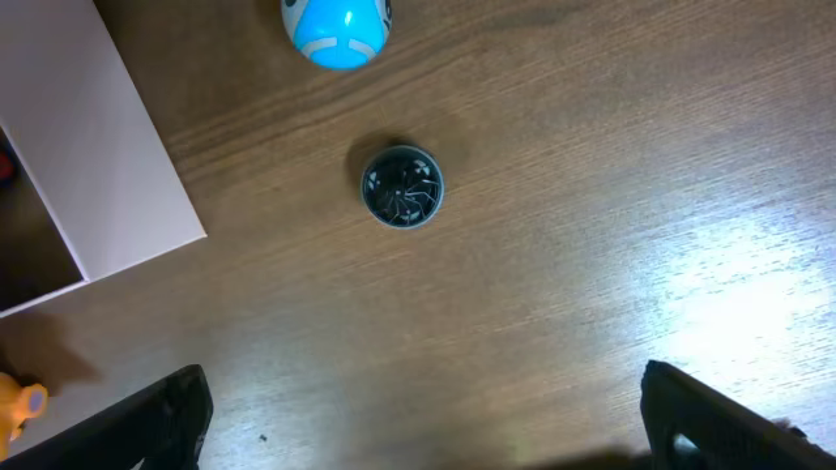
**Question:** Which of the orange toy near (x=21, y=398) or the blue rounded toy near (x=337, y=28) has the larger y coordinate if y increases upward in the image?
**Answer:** the blue rounded toy

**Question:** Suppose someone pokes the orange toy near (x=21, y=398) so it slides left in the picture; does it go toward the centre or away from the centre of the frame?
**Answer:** away from the centre

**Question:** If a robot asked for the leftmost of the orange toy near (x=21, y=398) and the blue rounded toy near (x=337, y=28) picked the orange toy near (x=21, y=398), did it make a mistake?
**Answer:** no

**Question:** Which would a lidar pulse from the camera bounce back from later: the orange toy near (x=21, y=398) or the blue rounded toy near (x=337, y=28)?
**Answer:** the orange toy

